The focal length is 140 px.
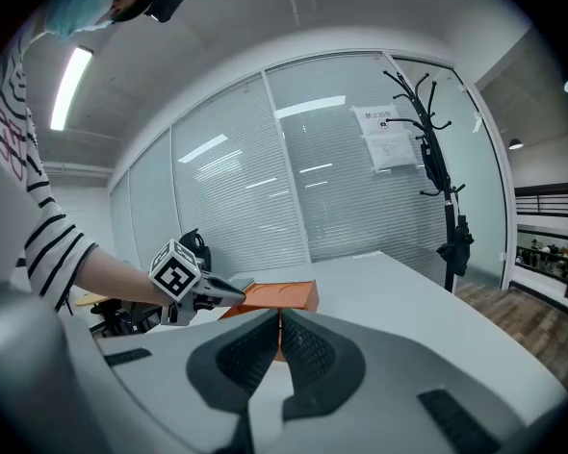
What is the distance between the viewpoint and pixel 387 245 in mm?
835

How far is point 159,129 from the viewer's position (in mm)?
1261

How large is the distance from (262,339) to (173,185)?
1614 millimetres

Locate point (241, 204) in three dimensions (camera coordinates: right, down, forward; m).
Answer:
(-0.314, -0.168, 1.038)

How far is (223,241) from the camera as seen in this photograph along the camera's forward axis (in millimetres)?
1093

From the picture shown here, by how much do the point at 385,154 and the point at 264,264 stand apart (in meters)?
1.12

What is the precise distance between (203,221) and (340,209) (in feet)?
3.50

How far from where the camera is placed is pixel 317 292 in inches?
18.03

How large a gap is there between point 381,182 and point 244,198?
0.94 meters

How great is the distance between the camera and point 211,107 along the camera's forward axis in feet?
3.52

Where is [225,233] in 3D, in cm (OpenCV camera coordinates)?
(-45.5, 4.7, 108.4)

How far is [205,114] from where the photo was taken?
1090mm

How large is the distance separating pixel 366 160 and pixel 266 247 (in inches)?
35.33

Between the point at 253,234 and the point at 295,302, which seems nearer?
the point at 295,302

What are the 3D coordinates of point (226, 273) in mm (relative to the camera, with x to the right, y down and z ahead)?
(-472, 383, 1109)

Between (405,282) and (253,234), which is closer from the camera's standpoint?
(405,282)

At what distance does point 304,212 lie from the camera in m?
0.95

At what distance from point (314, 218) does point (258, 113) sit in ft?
3.02

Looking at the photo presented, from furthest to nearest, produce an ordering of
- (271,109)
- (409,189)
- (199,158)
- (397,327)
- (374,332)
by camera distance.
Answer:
(199,158) → (271,109) → (409,189) → (397,327) → (374,332)

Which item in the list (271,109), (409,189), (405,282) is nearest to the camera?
(405,282)

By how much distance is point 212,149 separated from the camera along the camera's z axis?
3.530 ft

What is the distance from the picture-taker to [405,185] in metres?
0.78

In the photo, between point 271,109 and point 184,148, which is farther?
point 184,148
